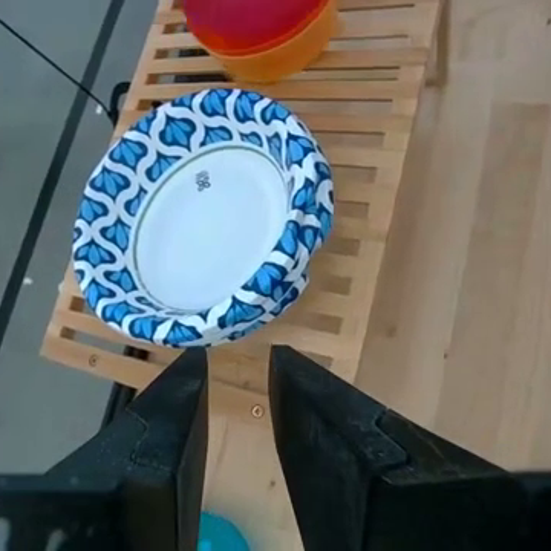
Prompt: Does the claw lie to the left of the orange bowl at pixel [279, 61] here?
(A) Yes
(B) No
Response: (A)

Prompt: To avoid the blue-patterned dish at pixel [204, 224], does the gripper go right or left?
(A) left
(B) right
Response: (B)

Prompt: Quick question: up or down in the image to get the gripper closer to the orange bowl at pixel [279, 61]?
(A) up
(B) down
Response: (A)

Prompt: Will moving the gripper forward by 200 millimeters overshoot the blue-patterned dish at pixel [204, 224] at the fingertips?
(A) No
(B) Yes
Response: (A)

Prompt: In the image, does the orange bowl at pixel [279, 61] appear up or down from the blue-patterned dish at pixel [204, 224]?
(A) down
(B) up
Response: (B)

